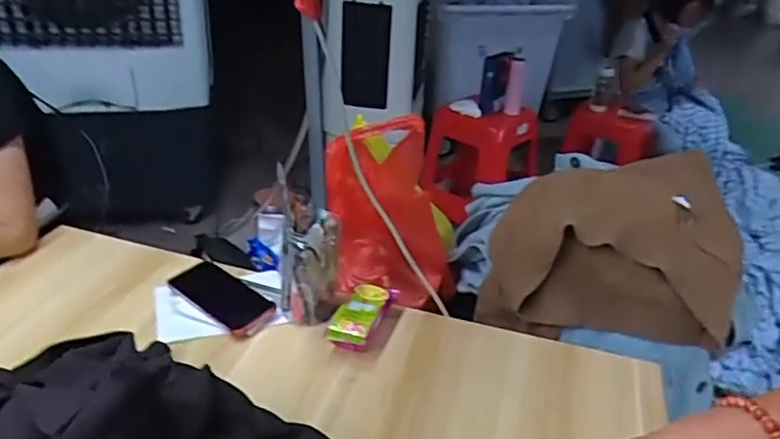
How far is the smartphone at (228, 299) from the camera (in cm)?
89.0
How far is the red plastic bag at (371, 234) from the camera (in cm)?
104.1
